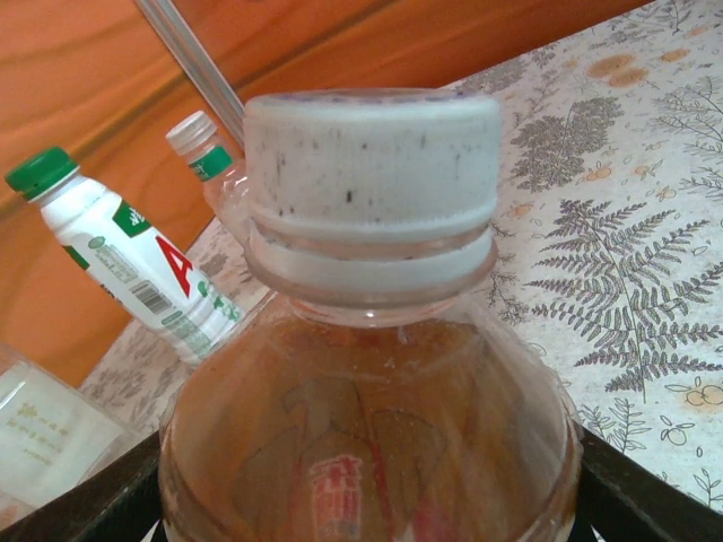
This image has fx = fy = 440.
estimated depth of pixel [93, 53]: 61 cm
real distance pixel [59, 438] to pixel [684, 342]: 34 cm
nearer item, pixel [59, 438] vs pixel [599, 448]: pixel [599, 448]
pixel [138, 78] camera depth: 66 cm
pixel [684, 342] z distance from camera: 20 cm
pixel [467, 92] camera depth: 55 cm
